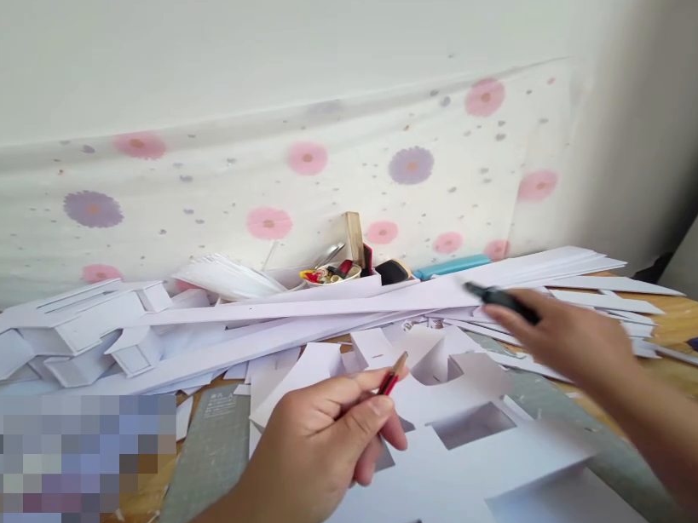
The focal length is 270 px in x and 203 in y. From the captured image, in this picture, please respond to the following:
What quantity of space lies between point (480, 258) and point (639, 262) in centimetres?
56.1

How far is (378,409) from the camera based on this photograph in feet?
0.538

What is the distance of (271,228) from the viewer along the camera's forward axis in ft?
1.842

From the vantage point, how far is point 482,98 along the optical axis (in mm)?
499

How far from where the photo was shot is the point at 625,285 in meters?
0.531

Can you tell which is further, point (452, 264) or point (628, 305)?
point (452, 264)

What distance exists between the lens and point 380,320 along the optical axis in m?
0.481

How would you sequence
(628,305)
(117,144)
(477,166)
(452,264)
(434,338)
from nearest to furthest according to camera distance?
(434,338) < (117,144) < (628,305) < (477,166) < (452,264)

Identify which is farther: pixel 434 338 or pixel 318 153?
pixel 318 153

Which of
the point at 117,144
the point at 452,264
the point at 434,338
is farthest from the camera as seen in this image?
the point at 452,264

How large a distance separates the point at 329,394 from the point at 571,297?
54.2 cm

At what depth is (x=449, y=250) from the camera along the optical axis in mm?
683

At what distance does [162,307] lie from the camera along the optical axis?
46.3 centimetres

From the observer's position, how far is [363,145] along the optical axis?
1.665 ft

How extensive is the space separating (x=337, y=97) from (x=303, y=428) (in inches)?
22.98

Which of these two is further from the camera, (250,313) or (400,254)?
(400,254)

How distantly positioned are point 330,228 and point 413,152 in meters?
0.257

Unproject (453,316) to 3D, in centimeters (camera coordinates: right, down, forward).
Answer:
(18.6, 13.0, 48.2)

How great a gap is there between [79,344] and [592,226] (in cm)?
108.7

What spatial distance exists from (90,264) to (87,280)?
4.9 cm

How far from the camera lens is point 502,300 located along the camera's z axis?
0.843ft

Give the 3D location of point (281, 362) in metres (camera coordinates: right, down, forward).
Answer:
(-0.106, 0.208, 0.410)

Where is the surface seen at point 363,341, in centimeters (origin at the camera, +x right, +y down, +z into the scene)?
(2.0, 14.3, 36.0)
